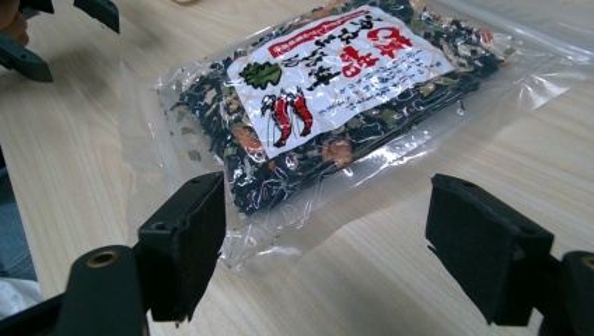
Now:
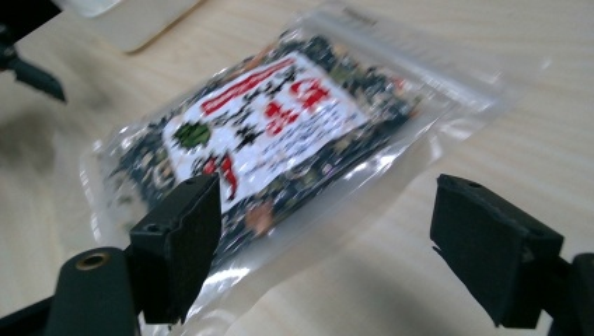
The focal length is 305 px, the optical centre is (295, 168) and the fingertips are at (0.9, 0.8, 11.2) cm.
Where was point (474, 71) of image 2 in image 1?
[573, 28]
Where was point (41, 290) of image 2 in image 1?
[104, 226]
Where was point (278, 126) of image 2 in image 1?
[355, 69]
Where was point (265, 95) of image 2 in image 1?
[340, 41]
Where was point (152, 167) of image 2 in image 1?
[216, 102]
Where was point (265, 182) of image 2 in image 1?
[342, 120]
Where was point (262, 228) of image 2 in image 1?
[341, 163]
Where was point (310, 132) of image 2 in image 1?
[391, 75]
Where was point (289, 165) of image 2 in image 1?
[369, 105]
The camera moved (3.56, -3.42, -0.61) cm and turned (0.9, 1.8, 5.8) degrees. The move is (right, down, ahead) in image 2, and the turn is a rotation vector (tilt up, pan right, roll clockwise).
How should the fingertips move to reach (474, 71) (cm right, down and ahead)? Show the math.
Same point in image 1: (573, 28)
Lens distortion: small
With the camera's turn undone = (573, 28) rotated by (-0.9, -1.8, -5.8) degrees = (539, 11)
Parallax in x = 539 − 474 = 65 px
Pixels from centre = 539 − 295 = 244 px
Depth = (focal length × move right − pixels from centre × move ahead) ÷ parallax = (305 × 3.56 − 244 × (-0.61)) ÷ 65 = (1085.8 − (-148.84)) ÷ 65 = 1234.64 ÷ 65 = 19.0 cm
Right of the camera = (x − centre x) × depth ÷ focal length = (474 − 295) × 19.0 ÷ 305 = 11.2 cm
Down from the camera = (y − centre y) × depth ÷ focal length = (71 − 168) × 19.0 ÷ 305 = -6.0 cm
Offset = (right, down, depth) − fingertips = (11.2, -6.0, 19.0) − (0.9, 0.8, 11.2) = (10.3, -6.8, 7.8) cm
Would the fingertips close on that exact spot? no
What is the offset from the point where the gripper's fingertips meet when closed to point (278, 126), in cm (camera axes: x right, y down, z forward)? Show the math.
Same point in image 1: (355, 69)
Lens distortion: small
With the camera's turn undone = (355, 69) rotated by (-0.9, -1.8, -5.8) degrees = (335, 70)
Parallax in x = 335 − 278 = 57 px
Pixels from centre = 335 − 295 = 40 px
Depth = (focal length × move right − pixels from centre × move ahead) ÷ parallax = (305 × 3.56 − 40 × (-0.61)) ÷ 57 = (1085.8 − (-24.4)) ÷ 57 = 1110.2 ÷ 57 = 19.5 cm
Right of the camera = (x − centre x) × depth ÷ focal length = (278 − 295) × 19.5 ÷ 305 = -1.1 cm
Down from the camera = (y − centre y) × depth ÷ focal length = (126 − 168) × 19.5 ÷ 305 = -2.7 cm
Offset = (right, down, depth) − fingertips = (-1.1, -2.7, 19.5) − (0.9, 0.8, 11.2) = (-2.0, -3.5, 8.3) cm
Would the fingertips close on that exact spot? no
